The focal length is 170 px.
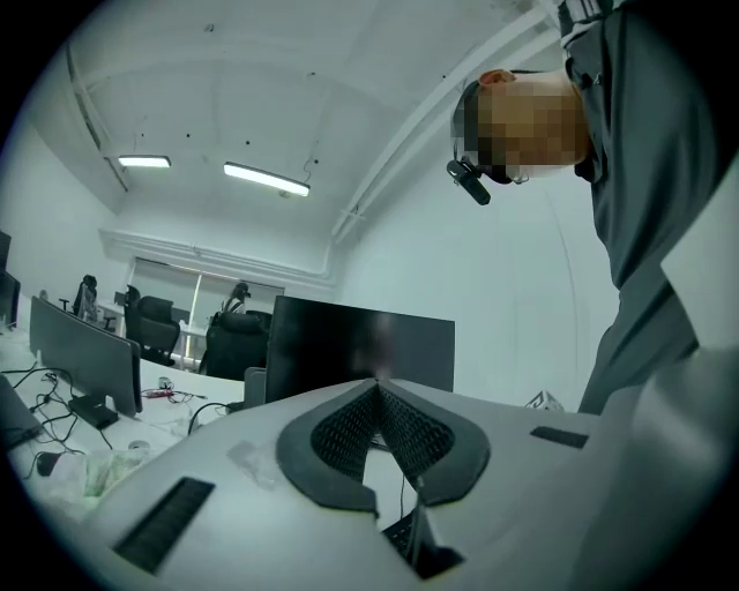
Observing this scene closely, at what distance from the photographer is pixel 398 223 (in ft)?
6.199

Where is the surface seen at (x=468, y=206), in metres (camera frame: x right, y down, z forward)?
(0.703, -0.640, 1.086)

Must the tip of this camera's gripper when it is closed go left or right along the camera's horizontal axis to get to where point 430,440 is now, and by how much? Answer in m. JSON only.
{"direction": "right", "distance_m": 0.018}

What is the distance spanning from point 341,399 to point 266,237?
3310 mm

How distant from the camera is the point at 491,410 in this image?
0.061 meters

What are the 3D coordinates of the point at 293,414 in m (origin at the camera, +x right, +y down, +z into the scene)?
(-0.034, 0.054, 0.065)

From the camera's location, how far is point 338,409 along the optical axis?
72mm

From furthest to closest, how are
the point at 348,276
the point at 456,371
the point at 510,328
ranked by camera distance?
1. the point at 348,276
2. the point at 456,371
3. the point at 510,328

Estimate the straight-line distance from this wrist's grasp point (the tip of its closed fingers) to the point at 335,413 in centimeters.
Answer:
4.7

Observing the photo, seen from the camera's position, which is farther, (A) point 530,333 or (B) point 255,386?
(A) point 530,333

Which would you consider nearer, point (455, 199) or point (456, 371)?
point (456, 371)

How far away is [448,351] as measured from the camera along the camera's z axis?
578mm

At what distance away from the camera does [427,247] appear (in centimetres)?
140.9

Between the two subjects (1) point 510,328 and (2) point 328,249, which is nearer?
(1) point 510,328

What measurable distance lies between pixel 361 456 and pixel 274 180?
2587 mm

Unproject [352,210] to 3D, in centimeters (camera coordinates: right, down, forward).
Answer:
(-27.2, -125.9, 245.9)

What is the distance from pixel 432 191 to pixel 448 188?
0.711ft

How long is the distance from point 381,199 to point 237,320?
94.36 inches

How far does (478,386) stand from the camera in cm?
78.9

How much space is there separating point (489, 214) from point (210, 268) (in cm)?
400.2

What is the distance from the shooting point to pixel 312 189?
2503 mm

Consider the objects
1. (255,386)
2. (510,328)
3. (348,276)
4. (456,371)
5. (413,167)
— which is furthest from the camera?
(348,276)

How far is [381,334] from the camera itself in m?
0.470

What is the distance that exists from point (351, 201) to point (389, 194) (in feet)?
1.778

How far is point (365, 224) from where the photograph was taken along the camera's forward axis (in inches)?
109.27

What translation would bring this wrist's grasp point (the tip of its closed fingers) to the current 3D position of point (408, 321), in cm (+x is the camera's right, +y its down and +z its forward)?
(10.5, 2.9, 41.0)

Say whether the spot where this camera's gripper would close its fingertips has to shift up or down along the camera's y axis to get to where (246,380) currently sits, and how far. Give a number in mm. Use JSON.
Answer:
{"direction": "down", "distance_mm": 196}
